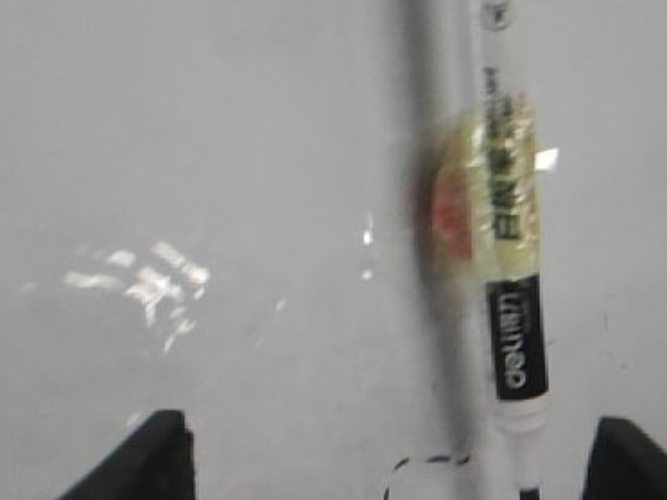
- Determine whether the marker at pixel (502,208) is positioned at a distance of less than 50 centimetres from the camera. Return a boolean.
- True
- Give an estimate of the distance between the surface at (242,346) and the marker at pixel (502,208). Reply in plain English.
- It's about 6.7 centimetres.
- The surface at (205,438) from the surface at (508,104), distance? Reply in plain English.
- approx 10.1 centimetres
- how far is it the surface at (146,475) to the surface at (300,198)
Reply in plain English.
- I get 11.6 centimetres.
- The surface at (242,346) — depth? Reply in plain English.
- About 20.1 centimetres from the camera.
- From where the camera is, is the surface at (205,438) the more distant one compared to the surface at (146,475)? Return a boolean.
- True
